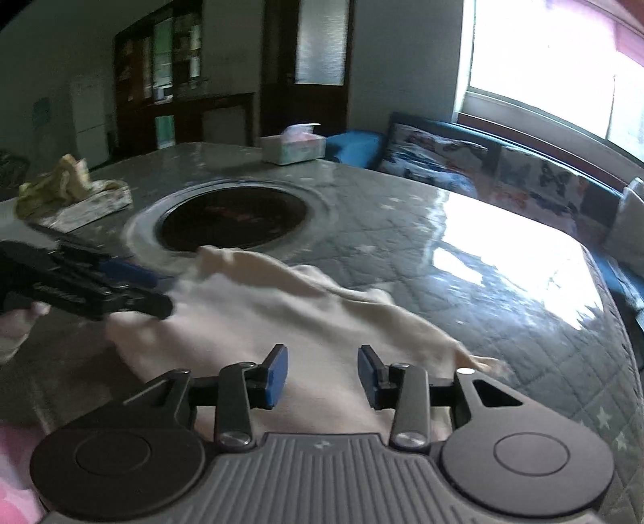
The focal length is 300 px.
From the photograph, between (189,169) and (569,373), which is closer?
(569,373)

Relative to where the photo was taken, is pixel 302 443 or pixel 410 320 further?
pixel 410 320

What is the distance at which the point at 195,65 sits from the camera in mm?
2429

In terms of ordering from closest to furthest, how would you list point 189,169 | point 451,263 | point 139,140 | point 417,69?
point 451,263
point 189,169
point 417,69
point 139,140

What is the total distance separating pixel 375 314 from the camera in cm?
23.5

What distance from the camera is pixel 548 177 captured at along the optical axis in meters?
1.310

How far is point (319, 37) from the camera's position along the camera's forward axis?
6.660 ft

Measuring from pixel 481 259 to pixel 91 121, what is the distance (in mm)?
4571

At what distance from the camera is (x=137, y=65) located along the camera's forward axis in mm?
2733

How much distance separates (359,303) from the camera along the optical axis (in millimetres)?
244

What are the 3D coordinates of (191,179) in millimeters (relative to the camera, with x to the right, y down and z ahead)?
(-270, -209, 548)

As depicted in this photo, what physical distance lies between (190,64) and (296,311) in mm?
3604

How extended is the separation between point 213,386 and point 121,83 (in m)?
4.966

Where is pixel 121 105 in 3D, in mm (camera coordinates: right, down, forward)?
(-2980, -2597, 3101)

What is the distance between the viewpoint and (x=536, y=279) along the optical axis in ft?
1.083

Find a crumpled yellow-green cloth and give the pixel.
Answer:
(65, 190)

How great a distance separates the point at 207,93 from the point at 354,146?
72.59 inches

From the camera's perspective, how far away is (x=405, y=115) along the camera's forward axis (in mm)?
1717
